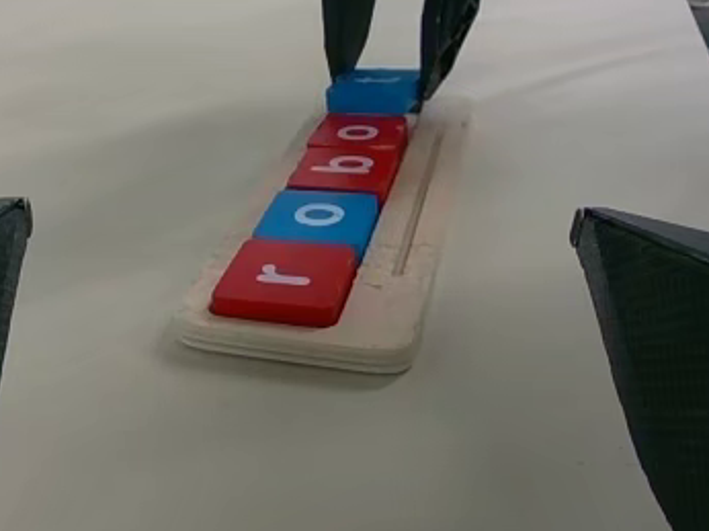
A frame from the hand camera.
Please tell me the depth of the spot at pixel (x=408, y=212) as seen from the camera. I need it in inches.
Around 9.8 in.
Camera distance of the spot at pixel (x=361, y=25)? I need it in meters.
Around 0.323 m.
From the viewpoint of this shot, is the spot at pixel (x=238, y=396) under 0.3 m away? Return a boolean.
True
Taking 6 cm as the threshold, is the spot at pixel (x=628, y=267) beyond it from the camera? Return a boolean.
True
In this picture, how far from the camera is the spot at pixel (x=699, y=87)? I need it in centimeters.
Around 33.9 cm.
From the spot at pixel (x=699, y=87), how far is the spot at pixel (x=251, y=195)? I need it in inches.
Around 7.6 in.
